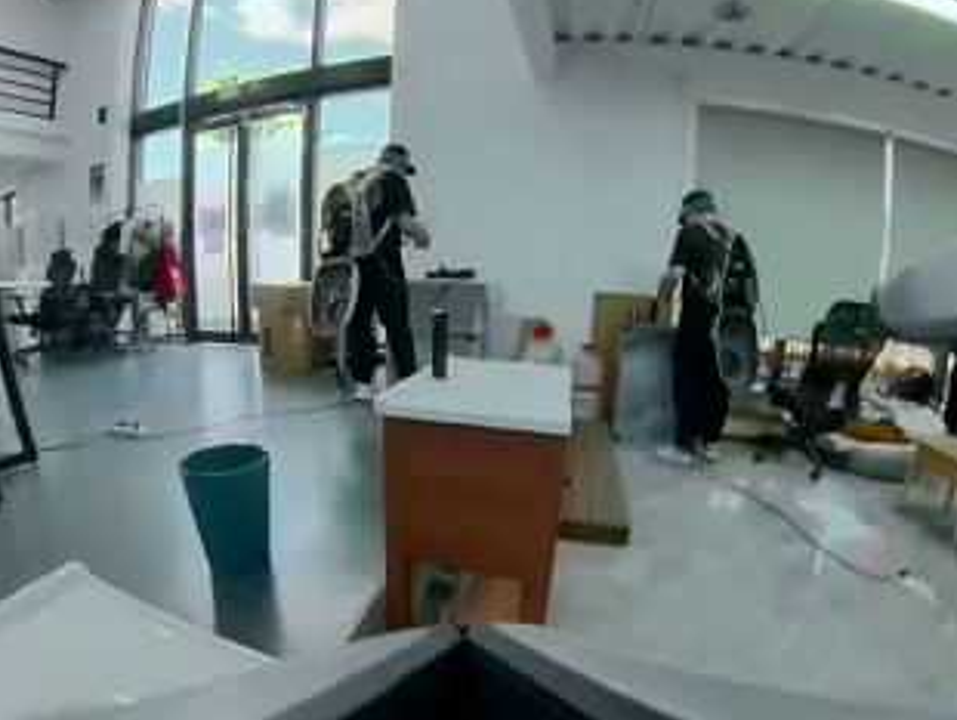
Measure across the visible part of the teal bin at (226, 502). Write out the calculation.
Physical size ≈ 18.4 cm
Opposite edges: (192, 511), (270, 511)
Size in the image = 270 - 192 = 78 px
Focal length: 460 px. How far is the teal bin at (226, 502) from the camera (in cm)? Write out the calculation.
Distance from the camera = focal length × physical size / size in the image = 460 × 18.4 / 78 = 108.5 cm
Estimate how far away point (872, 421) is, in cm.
245.1
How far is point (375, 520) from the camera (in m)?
1.401
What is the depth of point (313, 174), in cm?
390.9
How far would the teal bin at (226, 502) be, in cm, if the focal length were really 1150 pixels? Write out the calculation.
Distance from the camera = focal length × physical size / size in the image = 1150 × 18.4 / 78 = 271.3 cm
